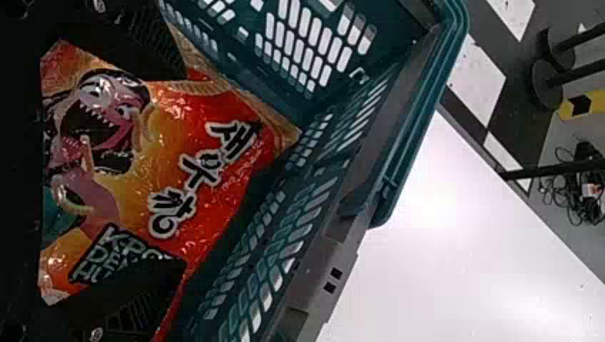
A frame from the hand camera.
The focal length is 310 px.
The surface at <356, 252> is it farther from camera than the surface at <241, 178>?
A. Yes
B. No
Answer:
B. No
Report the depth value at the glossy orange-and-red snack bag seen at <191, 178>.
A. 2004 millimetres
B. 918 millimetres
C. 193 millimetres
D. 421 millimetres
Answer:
C. 193 millimetres
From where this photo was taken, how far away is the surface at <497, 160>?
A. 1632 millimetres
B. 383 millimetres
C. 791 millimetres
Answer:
A. 1632 millimetres
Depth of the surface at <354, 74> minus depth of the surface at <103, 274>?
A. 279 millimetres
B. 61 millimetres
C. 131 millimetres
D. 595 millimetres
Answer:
B. 61 millimetres
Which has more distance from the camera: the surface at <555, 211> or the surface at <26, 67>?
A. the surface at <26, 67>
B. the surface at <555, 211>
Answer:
B. the surface at <555, 211>
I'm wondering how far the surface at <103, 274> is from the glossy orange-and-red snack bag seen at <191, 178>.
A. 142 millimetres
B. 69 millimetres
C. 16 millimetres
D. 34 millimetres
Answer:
B. 69 millimetres
